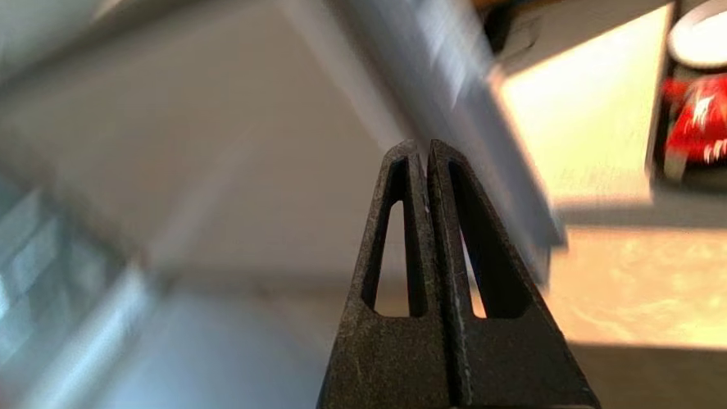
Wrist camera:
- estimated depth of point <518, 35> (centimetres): 69.2
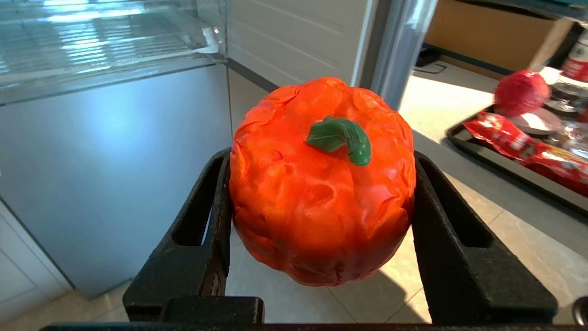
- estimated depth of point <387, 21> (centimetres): 41.4
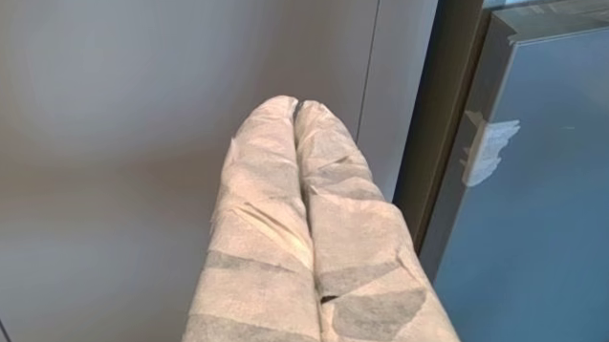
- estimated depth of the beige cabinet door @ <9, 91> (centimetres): 52.3
